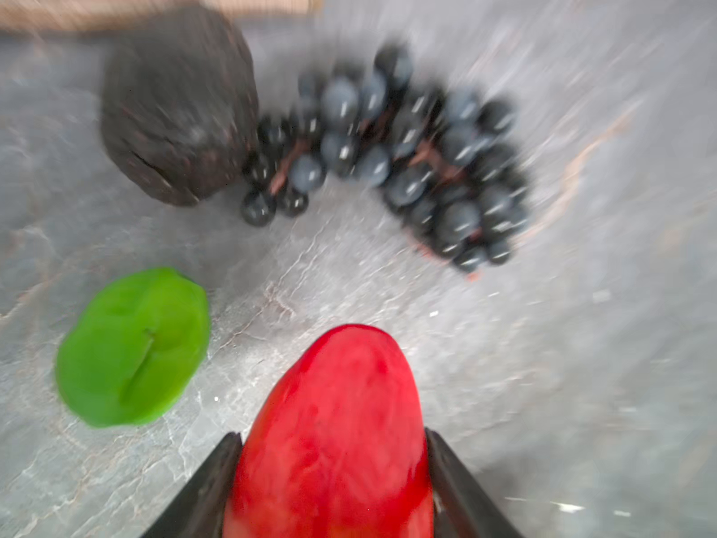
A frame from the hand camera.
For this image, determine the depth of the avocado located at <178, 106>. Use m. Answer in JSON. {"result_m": 0.104}
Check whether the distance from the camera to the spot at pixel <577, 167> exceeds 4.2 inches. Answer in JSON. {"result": true}
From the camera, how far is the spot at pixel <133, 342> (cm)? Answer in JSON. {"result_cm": 10.3}
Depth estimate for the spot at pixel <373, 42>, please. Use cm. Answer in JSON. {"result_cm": 18.4}
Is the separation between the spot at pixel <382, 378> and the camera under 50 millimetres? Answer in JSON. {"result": false}
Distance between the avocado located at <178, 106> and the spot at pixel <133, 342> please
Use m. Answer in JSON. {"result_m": 0.082}
